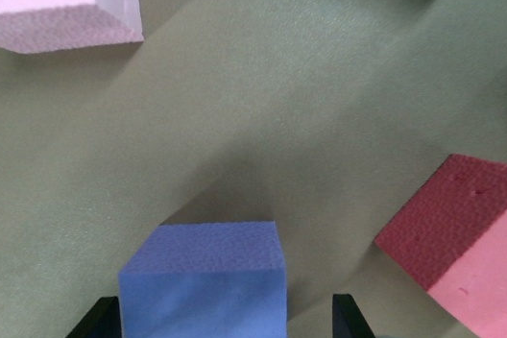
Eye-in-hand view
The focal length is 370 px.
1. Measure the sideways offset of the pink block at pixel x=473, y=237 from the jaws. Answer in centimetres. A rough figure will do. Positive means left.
-9
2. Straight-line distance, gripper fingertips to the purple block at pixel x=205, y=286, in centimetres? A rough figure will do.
4
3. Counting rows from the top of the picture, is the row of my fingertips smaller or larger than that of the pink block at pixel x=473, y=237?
larger
